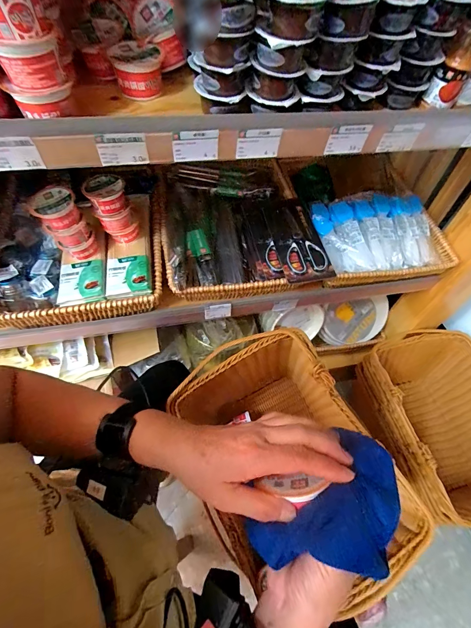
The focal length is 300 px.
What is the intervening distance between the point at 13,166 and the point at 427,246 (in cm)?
82.4

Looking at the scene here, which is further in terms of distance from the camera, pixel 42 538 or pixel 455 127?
pixel 455 127

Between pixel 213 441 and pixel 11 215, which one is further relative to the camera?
pixel 11 215

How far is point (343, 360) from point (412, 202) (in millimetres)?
558

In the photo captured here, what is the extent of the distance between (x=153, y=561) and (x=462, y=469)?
3.473 ft

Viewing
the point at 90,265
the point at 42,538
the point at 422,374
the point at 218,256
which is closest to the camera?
the point at 42,538

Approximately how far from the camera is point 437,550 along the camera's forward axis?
0.915 m

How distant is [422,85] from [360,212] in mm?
342

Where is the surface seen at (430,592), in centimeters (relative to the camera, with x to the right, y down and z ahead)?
(55.3, 79.3, 86.2)

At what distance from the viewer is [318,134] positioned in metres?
0.425

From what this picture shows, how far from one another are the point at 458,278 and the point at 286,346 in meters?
0.479

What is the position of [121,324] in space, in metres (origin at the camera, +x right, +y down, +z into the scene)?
(-0.258, 0.025, 0.688)

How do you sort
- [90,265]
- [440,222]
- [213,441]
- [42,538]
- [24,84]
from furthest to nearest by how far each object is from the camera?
[440,222]
[90,265]
[24,84]
[213,441]
[42,538]

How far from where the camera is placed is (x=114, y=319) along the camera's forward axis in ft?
2.215

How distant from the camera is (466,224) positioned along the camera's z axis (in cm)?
72.3

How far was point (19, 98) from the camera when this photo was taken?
1.086 ft

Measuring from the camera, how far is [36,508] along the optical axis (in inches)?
8.16

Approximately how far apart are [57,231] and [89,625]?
0.556 meters

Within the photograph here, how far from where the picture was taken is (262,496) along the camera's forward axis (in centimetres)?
24.7

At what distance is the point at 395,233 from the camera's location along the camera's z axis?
747 millimetres

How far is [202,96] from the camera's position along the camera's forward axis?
38.2cm

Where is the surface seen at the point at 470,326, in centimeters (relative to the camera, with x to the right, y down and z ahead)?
(76.2, 4.1, 98.5)

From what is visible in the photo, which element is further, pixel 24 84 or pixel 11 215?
pixel 11 215
